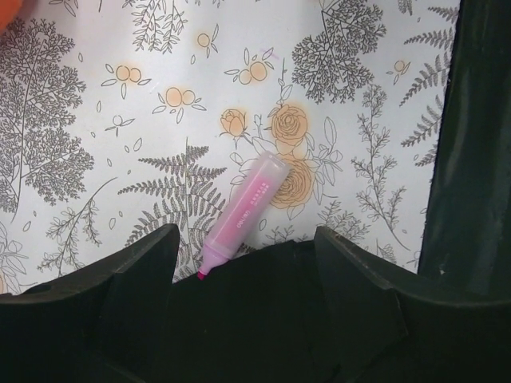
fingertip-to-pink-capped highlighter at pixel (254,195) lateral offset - 0.4 centimetres right
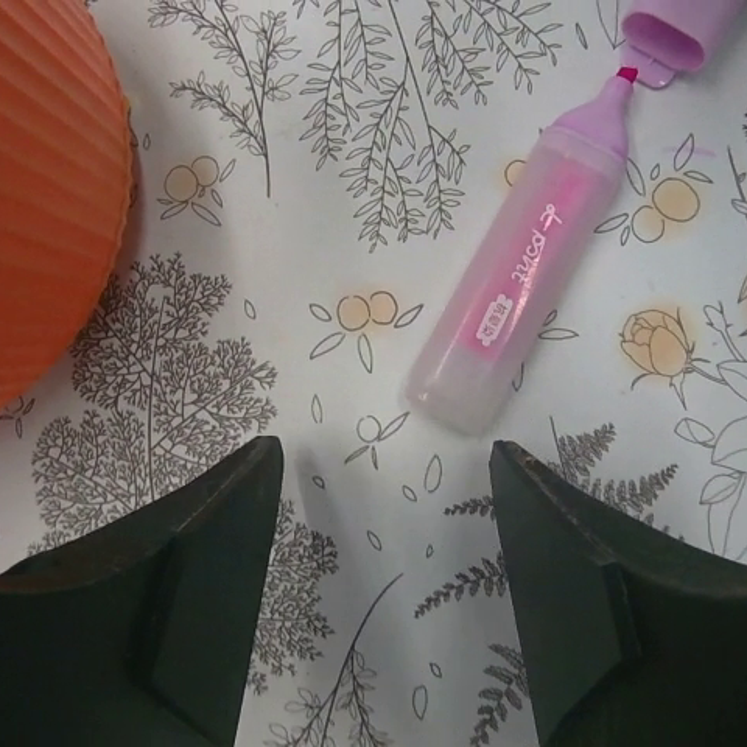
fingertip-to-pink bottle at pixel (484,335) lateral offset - 2.5 centimetres right
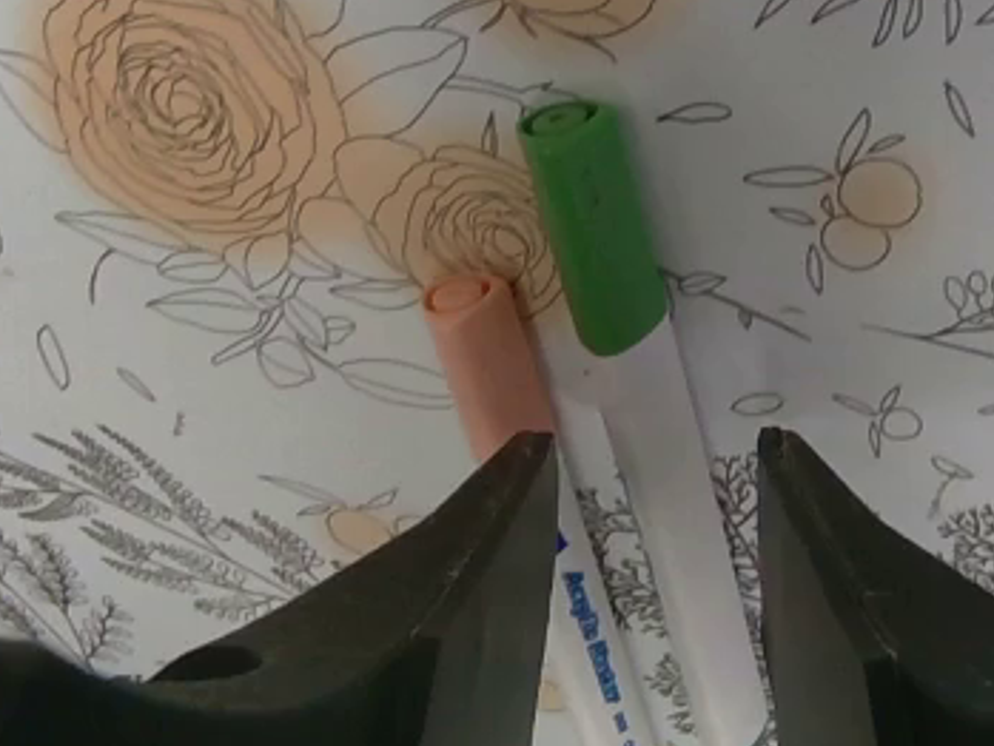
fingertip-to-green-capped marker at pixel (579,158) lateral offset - 0.9 centimetres left
